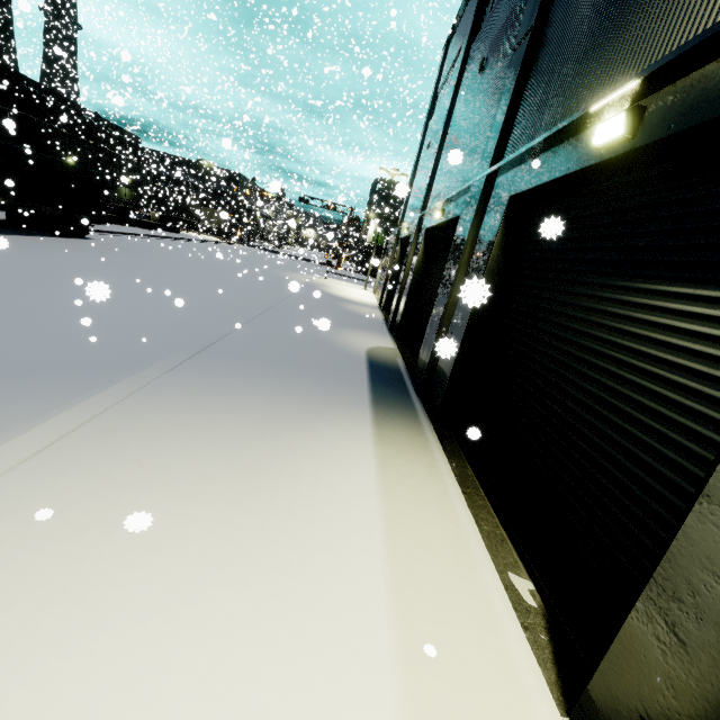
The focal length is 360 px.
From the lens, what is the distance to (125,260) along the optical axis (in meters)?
18.1

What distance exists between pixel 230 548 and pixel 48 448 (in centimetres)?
242

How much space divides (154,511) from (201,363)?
164 inches

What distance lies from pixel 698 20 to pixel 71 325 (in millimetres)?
10906

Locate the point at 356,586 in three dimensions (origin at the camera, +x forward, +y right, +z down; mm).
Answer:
(3207, -35, 2019)

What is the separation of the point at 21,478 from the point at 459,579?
4346 millimetres

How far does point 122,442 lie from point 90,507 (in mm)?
1117

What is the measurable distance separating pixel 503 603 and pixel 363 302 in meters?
21.1

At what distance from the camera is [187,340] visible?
29.9 feet

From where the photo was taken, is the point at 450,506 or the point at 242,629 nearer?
the point at 242,629

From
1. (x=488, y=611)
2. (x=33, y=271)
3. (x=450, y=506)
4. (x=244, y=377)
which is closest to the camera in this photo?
(x=488, y=611)

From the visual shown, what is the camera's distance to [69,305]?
9.45m

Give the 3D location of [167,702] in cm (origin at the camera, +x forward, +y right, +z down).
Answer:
(214, -115, 204)

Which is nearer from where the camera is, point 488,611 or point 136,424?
point 488,611

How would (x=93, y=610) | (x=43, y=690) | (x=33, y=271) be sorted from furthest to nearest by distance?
1. (x=33, y=271)
2. (x=93, y=610)
3. (x=43, y=690)

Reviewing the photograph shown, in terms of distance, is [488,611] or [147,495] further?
[147,495]

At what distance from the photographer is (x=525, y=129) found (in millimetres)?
6254

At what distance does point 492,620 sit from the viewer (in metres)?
3.22

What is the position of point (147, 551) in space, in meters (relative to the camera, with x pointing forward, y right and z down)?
(3.05, -1.79, 1.62)

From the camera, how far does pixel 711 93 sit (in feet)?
9.06

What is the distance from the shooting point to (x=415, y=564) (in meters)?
3.62

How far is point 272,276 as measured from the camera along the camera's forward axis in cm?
2738

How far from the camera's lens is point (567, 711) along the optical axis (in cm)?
276
